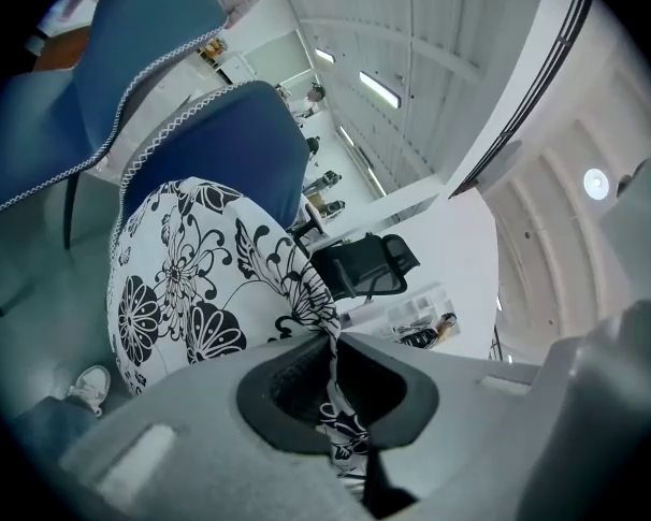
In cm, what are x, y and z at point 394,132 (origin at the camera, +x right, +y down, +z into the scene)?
(135.7, -250.7, 252.9)

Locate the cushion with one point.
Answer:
(208, 272)

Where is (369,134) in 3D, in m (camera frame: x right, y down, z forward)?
(1.157, -3.357, 3.589)

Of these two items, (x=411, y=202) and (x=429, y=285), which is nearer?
(x=411, y=202)

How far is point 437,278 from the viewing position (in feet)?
8.004

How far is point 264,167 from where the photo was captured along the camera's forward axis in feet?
0.972

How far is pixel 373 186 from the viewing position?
14.645 feet

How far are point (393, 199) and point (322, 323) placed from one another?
2287mm

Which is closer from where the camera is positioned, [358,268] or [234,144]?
[234,144]

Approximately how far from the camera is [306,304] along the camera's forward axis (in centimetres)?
10.3

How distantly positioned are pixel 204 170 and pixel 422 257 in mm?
3007

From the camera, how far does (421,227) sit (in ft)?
8.624

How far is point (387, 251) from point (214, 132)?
1.065 meters

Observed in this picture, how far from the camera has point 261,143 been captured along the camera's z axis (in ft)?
0.794

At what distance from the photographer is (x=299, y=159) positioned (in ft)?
1.164

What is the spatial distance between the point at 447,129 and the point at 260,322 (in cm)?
263.8

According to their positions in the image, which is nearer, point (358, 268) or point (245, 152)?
point (245, 152)

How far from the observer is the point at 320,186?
461.5 centimetres
